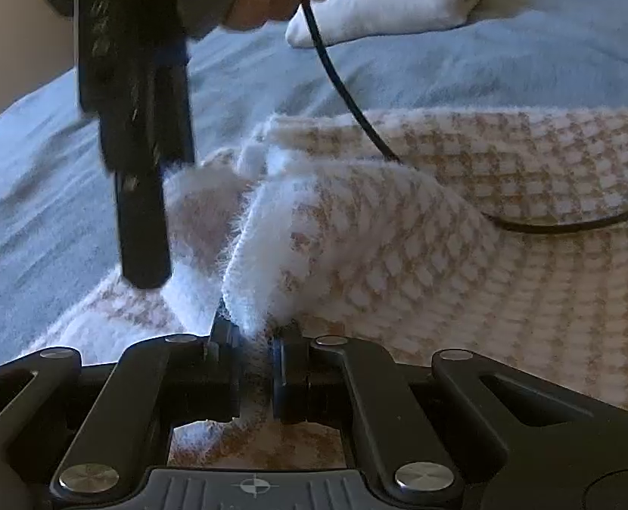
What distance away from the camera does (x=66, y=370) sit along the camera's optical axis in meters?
0.09

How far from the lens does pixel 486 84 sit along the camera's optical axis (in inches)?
17.26

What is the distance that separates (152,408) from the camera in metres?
0.08

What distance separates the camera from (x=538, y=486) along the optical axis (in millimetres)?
63

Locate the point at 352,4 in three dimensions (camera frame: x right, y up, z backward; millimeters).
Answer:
(49, 288, -613)

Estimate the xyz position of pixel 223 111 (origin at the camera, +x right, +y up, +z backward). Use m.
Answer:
(-0.090, 0.143, -0.552)

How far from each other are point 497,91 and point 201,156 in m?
0.26

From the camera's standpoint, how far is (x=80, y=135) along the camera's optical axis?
0.64 m

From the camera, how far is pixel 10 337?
0.34 meters

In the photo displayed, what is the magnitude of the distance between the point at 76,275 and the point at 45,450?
1.101 ft

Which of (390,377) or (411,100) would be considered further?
(411,100)

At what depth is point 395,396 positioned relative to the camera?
0.08 m

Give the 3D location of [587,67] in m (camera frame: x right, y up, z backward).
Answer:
(0.233, 0.147, -0.417)

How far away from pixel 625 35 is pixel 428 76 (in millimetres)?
200

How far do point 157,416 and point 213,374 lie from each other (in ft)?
0.07

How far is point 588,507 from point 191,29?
237 millimetres

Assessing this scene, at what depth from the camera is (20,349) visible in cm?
32.8

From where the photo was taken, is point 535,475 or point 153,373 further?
point 153,373

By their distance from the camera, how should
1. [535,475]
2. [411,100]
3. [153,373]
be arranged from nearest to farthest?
[535,475], [153,373], [411,100]

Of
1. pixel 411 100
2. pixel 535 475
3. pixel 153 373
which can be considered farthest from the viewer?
pixel 411 100

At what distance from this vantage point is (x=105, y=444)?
0.07 metres

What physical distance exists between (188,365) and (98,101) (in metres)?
0.12
